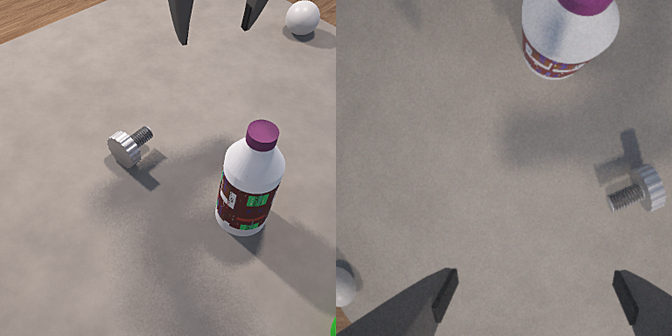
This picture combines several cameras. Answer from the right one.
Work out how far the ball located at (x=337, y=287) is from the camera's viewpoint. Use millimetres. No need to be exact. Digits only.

270

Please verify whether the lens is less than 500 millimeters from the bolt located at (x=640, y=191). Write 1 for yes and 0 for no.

1

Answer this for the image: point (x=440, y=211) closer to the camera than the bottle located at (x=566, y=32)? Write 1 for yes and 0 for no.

0

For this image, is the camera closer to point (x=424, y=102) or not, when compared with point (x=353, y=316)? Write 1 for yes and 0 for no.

1

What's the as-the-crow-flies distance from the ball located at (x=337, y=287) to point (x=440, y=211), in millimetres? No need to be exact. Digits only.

186

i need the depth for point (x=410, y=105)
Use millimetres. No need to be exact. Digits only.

259

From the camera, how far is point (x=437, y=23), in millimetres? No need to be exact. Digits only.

238

